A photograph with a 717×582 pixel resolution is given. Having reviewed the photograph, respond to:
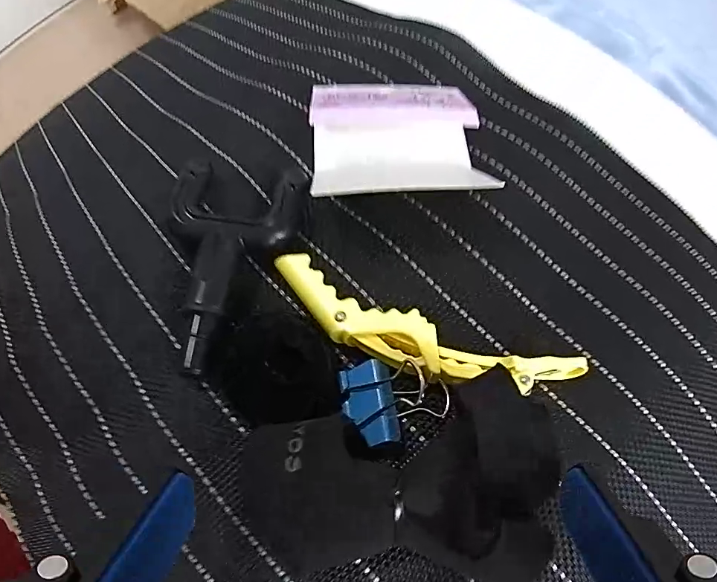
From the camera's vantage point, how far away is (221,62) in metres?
0.229

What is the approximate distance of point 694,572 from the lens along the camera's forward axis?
0.177 feet

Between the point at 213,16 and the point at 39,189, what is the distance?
0.164 metres

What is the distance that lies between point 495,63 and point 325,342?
7.03 inches

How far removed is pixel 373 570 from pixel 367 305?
0.085 meters

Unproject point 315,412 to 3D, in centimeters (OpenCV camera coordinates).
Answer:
(-1.2, 3.5, 12.8)

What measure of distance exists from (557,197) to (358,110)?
0.086 metres

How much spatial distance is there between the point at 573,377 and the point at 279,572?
0.112 meters

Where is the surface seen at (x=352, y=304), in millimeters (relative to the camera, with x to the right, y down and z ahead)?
(-2, 4, 140)

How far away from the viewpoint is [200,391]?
0.467 ft

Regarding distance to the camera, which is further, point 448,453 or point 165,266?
point 165,266

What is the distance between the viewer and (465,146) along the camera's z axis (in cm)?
18.2

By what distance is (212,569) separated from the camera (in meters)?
0.116

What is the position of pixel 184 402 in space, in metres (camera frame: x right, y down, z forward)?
(-0.058, 0.036, 0.141)

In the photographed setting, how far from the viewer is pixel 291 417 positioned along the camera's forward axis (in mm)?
124

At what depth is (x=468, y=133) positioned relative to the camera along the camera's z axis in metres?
0.189

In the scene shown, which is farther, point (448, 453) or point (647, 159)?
point (647, 159)

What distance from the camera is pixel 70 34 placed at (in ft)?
4.083

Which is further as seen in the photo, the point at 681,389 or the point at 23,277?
the point at 23,277

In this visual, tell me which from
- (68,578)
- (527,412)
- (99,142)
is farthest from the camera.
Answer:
(99,142)

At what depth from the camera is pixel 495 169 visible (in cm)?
17.9

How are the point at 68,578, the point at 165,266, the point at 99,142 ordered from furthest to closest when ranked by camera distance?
the point at 99,142 > the point at 165,266 > the point at 68,578

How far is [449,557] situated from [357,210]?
12.4cm
